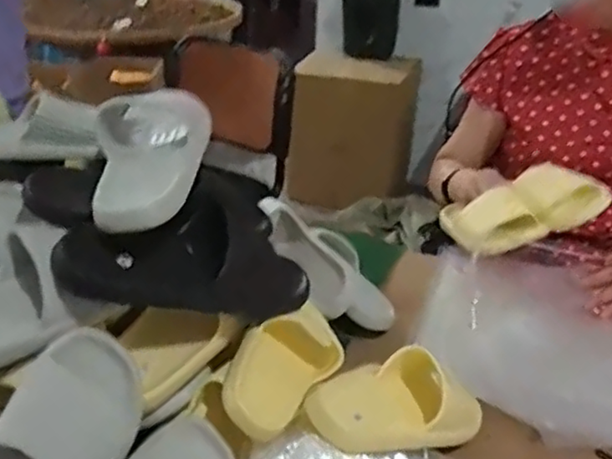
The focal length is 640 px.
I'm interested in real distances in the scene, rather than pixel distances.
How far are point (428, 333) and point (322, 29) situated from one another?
6.132ft

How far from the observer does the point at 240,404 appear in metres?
0.60

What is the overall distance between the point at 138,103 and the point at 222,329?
30.0 centimetres

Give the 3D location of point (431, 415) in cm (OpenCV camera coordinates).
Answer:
(13.0, 19.3, 64.6)

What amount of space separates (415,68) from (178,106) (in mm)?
1730

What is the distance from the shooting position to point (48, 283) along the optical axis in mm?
585

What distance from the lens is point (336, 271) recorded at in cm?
81.0

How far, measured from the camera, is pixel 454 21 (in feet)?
7.99

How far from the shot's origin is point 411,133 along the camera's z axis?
2.57 meters

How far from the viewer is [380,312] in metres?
0.83

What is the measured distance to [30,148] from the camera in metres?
0.77

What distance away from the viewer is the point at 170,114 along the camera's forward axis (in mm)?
774

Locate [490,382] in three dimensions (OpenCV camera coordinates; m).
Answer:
(0.224, 0.189, 0.769)

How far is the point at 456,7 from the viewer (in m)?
2.41

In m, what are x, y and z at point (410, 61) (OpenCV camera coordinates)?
(0.374, -0.585, 2.482)

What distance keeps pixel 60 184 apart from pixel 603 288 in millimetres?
729

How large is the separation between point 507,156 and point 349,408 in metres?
0.72

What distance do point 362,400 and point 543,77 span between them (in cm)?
75.3
